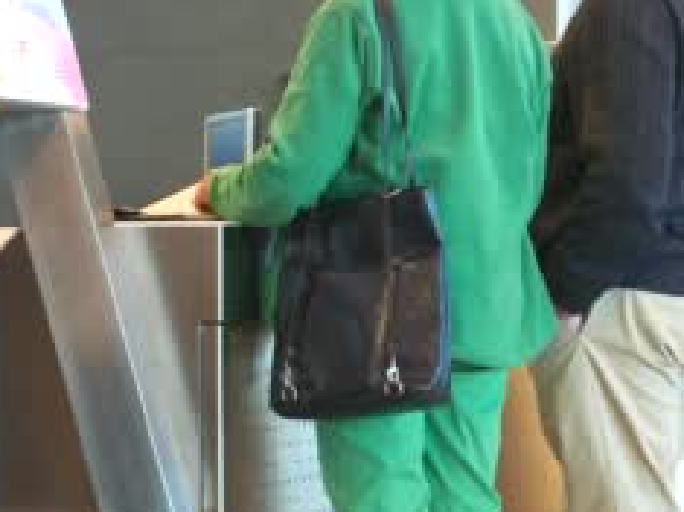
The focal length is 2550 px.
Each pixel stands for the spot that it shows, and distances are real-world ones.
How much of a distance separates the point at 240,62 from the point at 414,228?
4656mm

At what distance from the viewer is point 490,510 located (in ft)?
11.8

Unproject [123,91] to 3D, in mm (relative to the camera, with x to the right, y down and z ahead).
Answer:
(-703, -530, 8203)

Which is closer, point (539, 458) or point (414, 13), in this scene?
point (414, 13)

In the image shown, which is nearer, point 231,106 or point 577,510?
point 577,510

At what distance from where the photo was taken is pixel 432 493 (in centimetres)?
358

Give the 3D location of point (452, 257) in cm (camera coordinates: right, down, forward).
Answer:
(15, 0, 357)

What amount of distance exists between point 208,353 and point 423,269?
0.44 m

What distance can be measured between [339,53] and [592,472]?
91cm

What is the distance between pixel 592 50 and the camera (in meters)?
3.97

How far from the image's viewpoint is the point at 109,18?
8.20 m

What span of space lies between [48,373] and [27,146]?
0.34 m

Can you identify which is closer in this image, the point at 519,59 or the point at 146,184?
the point at 519,59

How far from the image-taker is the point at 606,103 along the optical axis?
3923mm

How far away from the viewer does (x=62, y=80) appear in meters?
3.74

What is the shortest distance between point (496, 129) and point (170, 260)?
0.53 m

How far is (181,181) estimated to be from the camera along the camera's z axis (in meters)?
8.13

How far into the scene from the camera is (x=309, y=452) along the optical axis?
403 cm

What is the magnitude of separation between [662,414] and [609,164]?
1.47ft

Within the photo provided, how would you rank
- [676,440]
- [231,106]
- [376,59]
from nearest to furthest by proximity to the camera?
[376,59], [676,440], [231,106]

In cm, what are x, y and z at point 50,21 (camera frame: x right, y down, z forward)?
(-43, -35, 379)

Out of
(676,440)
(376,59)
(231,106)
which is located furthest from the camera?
(231,106)

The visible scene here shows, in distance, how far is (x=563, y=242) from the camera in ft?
12.8
